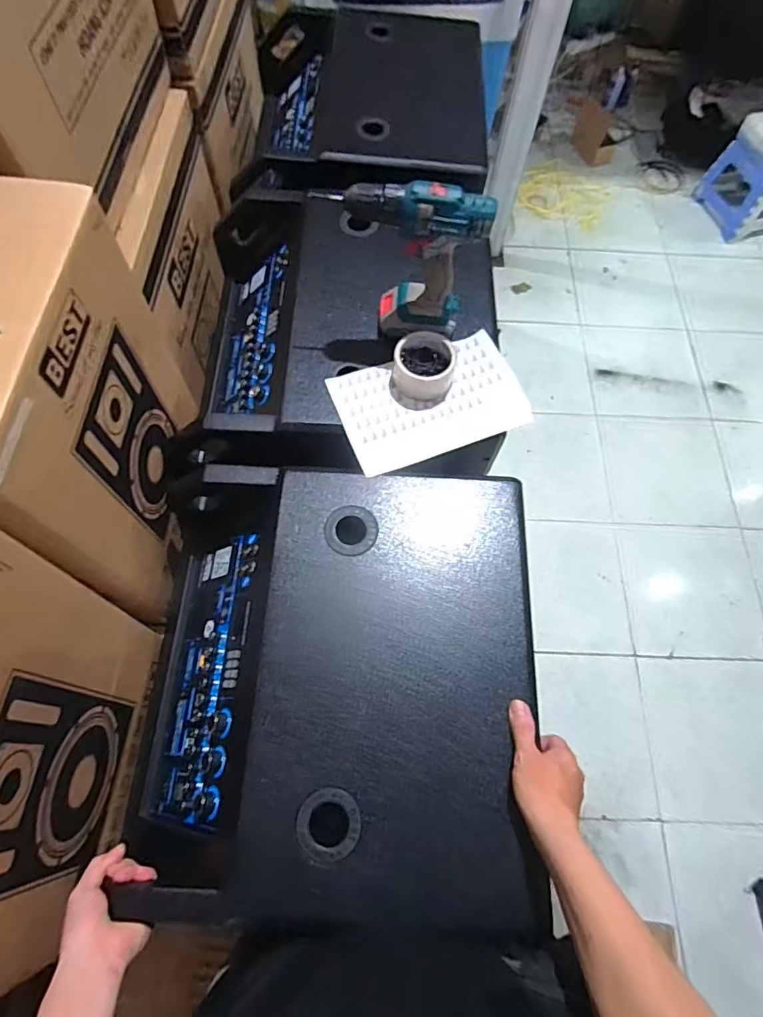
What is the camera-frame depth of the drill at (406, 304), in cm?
71.3
